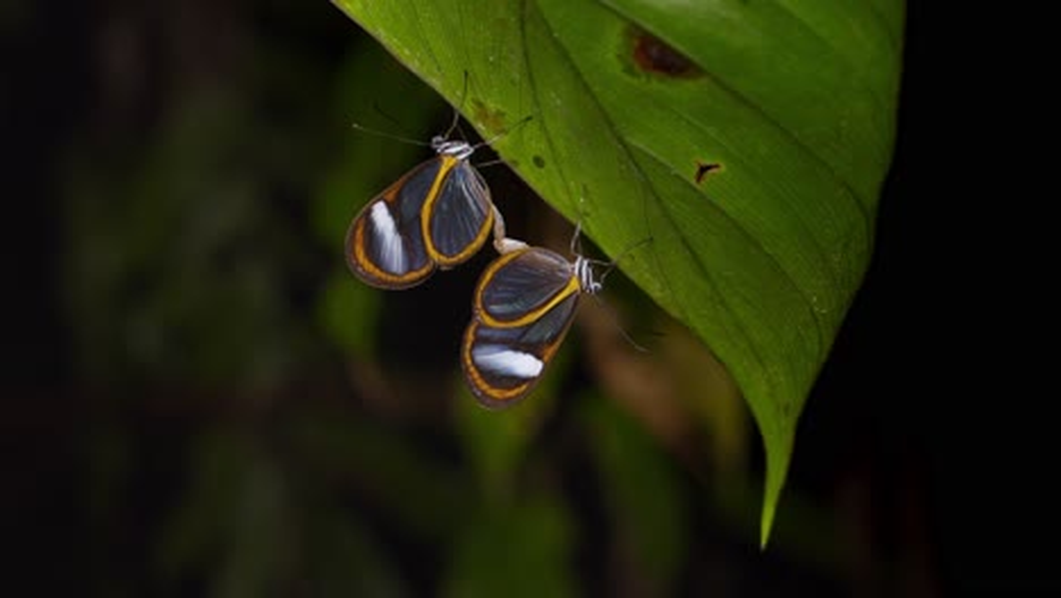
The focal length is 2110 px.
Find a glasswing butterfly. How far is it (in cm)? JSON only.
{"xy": [522, 320], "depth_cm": 37.4}
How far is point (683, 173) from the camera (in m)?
0.350
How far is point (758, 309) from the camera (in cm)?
35.7
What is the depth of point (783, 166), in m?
0.351
